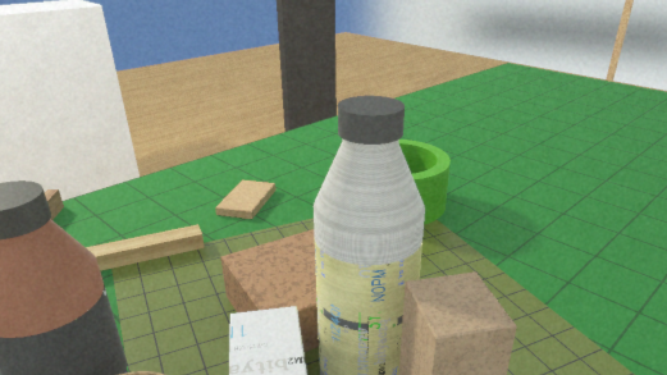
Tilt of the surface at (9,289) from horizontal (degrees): 62°
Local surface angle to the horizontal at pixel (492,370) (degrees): 90°
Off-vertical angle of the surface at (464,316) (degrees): 90°
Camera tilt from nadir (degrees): 64°
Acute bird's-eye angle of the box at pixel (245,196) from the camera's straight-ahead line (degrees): 15°
